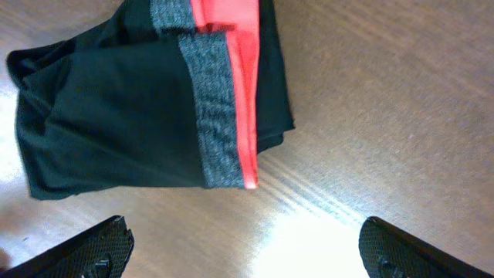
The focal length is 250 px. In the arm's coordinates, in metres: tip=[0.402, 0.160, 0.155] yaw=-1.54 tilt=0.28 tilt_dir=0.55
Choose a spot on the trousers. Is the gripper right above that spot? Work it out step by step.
Trousers: pixel (116, 132)
Spot straight below the gripper: (267, 145)
Error right in the image ≈ -0.136 m
Error up in the image ≈ 0.013 m
Image right, in the arm's axes = (cos(yaw), sin(yaw)) = (cos(-1.54), sin(-1.54)) = (0.031, -1.000)
Image up, in the arm's axes = (-sin(yaw), cos(yaw)) = (1.000, 0.031)
Move = error right × image right + error up × image up = -0.136 × (0.031, -1.000) + 0.013 × (1.000, 0.031) = (0.009, 0.136) m
Target = tip + move = (0.402, 0.160) + (0.009, 0.136) = (0.411, 0.296) m
Length of the move = √(0.009² + 0.136²) = 0.136 m
Lined up (within 0.02 m)? 0.136 ≥ 0.02, so no
